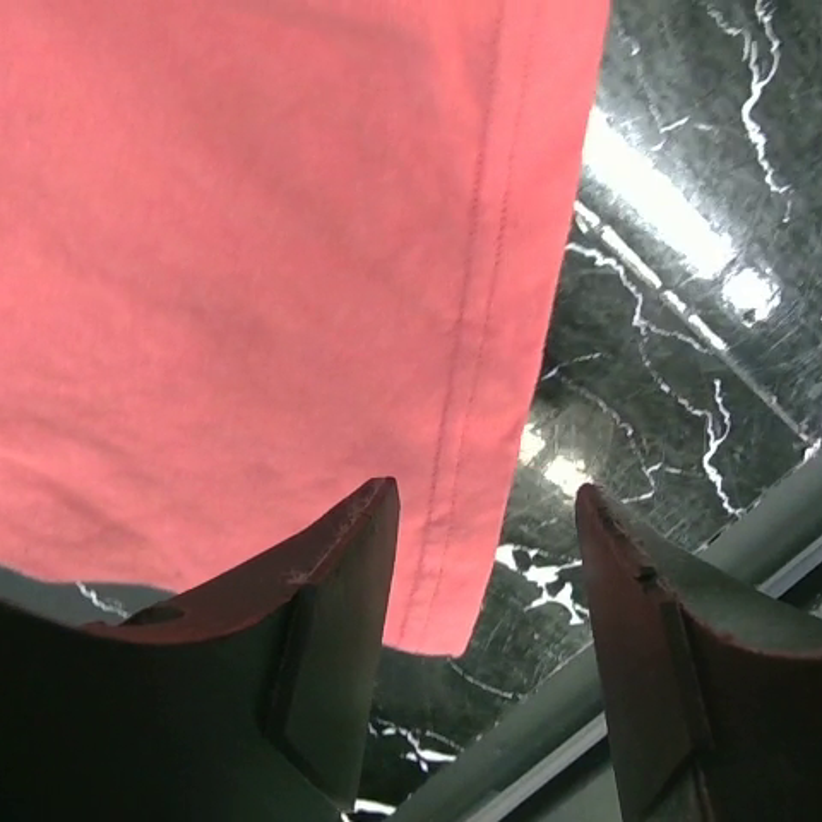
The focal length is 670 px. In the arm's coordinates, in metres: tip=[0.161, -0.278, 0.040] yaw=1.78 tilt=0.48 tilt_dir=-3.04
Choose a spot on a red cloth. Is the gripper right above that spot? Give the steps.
Red cloth: at (256, 232)
Going straight down, the gripper lands at: (482, 446)
Gap right in the picture ~ -0.053 m
Gap up in the picture ~ 0.055 m
Picture right, in the arm's axes = (cos(yaw), sin(yaw)) = (cos(1.78), sin(1.78)) = (-0.208, 0.978)
Picture up, in the arm's axes = (-sin(yaw), cos(yaw)) = (-0.978, -0.208)
Move = gap right * picture right + gap up * picture up = -0.053 * (-0.208, 0.978) + 0.055 * (-0.978, -0.208) = (-0.043, -0.063) m
Target = tip + move = (0.161, -0.278) + (-0.043, -0.063) = (0.118, -0.341) m
Distance to move = sqrt((-0.043)**2 + (-0.063)**2) = 0.076 m
Lined up (within 0.02 m)? 0.076 >= 0.02, so no
